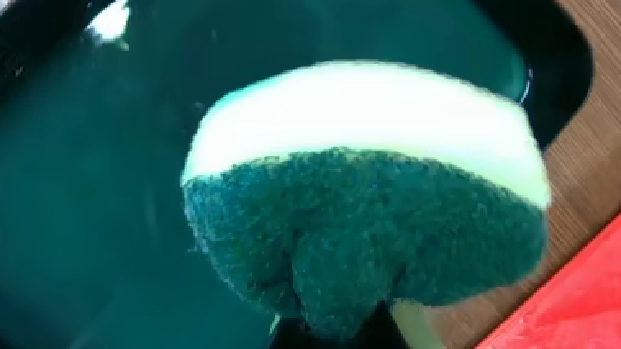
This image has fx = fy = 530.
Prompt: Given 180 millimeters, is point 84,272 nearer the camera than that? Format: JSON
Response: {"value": false}

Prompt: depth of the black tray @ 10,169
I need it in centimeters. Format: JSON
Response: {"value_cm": 22.1}

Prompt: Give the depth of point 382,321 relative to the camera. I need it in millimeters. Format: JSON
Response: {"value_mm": 82}

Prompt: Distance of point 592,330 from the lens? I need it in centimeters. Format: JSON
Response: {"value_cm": 27.7}

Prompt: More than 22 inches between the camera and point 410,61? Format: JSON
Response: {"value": false}

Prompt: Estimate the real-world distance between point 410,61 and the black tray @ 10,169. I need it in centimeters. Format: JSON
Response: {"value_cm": 17.7}

